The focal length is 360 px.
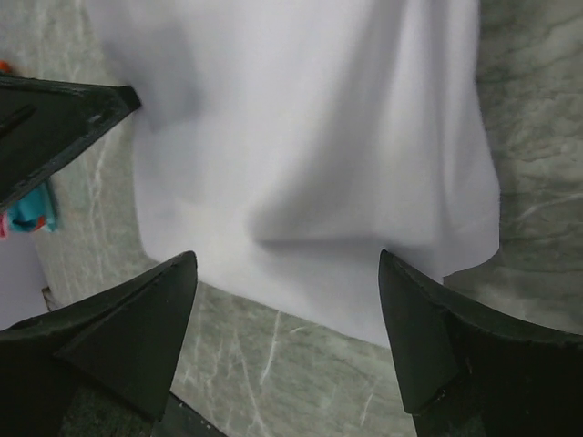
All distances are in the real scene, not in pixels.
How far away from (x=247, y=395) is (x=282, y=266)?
0.18 meters

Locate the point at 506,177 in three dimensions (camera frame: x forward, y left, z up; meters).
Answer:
(0.130, -0.076, 0.014)

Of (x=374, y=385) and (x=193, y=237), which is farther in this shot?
(x=193, y=237)

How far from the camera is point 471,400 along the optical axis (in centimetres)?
6.8

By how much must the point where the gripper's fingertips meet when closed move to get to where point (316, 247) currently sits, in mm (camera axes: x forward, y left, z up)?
(25, -14, 4)

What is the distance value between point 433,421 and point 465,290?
3.07 inches

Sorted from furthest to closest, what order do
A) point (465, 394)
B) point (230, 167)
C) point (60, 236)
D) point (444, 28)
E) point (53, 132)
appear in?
1. point (60, 236)
2. point (230, 167)
3. point (53, 132)
4. point (444, 28)
5. point (465, 394)

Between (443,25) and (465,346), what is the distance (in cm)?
9.9

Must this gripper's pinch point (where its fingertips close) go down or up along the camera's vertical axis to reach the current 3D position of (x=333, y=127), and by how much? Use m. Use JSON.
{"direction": "up", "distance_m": 0.054}

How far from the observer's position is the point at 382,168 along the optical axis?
13.9 centimetres

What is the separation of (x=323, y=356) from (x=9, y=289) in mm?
739

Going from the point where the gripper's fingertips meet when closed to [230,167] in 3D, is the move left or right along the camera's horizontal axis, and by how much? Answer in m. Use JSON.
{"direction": "left", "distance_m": 0.032}

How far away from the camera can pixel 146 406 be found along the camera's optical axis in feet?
0.33

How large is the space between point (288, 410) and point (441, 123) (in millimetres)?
241

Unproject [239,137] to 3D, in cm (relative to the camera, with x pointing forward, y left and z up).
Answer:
(18.8, 3.1, 4.1)

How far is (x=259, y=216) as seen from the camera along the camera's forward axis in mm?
187

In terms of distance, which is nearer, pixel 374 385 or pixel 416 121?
pixel 416 121

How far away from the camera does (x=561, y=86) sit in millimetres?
112

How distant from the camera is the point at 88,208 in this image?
415 millimetres

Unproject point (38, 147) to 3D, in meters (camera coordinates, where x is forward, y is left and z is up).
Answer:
(0.156, 0.115, 0.030)

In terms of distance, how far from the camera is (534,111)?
119 millimetres

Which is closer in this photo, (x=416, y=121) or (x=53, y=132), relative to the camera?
(x=416, y=121)

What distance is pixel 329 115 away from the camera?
0.14 m

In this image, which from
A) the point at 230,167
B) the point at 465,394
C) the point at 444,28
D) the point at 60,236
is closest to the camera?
the point at 465,394

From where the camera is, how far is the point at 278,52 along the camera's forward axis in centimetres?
15.6

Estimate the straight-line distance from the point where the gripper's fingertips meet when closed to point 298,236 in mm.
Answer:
30

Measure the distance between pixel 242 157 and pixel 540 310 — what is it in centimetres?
15.0
